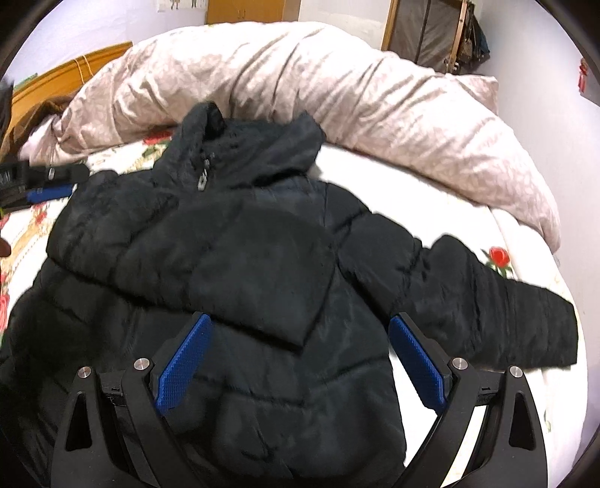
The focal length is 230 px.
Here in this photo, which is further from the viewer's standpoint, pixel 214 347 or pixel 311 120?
pixel 311 120

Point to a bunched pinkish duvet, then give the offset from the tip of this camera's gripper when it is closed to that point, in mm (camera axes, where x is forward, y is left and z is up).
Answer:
(375,98), offset (256, -157, 354)

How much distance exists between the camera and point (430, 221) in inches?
13.38

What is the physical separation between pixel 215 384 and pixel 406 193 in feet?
1.37

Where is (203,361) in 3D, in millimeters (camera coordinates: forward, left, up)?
(152, 73, -85)

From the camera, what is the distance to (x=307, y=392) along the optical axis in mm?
146

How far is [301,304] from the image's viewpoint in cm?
18.1

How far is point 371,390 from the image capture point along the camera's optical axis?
15.2 cm

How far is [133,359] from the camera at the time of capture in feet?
0.47

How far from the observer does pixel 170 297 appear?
0.18 m

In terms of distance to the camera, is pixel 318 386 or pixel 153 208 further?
pixel 153 208

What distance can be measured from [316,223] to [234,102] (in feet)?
1.33

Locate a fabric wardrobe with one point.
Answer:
[428,33]

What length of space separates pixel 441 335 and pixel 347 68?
1.672 ft

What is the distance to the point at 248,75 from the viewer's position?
1.311ft

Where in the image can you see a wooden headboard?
(56, 82)

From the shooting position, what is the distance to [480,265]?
0.21 m

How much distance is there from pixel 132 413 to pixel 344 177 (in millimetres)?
419

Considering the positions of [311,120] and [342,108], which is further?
[342,108]

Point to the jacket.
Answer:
(233, 262)

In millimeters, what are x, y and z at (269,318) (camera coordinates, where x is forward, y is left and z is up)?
(169, 23, -51)
